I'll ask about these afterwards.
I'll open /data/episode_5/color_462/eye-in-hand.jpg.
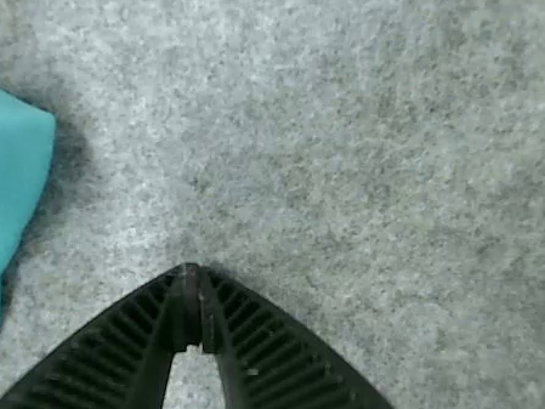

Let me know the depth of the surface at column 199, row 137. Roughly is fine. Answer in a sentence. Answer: Looking through the camera, the surface at column 199, row 137 is about 12 cm away.
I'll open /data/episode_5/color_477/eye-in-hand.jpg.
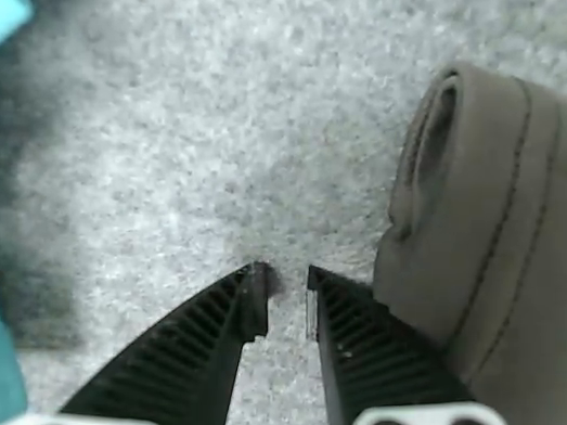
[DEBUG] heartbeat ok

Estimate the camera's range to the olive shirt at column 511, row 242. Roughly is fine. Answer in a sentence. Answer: By my estimate, the olive shirt at column 511, row 242 is 9 cm from the camera.
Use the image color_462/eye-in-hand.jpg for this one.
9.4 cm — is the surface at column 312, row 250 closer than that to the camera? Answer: no
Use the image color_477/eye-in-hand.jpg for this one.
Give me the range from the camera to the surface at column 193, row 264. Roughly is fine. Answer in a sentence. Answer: Measured from the camera, the surface at column 193, row 264 is 12 cm away.
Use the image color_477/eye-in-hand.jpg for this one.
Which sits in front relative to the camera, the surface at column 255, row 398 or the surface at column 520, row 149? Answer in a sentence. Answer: Depth-wise, of the surface at column 255, row 398 and the surface at column 520, row 149, the nearer is the surface at column 520, row 149.
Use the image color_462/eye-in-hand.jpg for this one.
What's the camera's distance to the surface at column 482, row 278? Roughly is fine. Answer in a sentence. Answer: The surface at column 482, row 278 is at a depth of 13 cm.
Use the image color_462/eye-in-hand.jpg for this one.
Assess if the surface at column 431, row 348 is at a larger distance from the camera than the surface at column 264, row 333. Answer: yes
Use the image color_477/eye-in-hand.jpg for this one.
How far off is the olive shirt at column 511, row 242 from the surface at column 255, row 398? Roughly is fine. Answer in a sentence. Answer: In the real scene, the surface at column 255, row 398 and the olive shirt at column 511, row 242 are separated by 8 cm, point to point.
